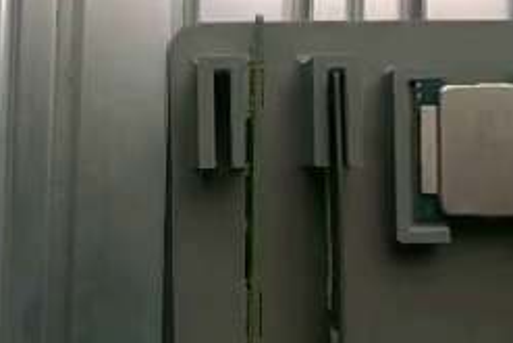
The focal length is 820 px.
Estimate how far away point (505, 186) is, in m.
0.266
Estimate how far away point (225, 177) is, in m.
0.278
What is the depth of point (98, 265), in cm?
28.2
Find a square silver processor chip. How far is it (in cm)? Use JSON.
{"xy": [497, 138], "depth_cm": 26.7}
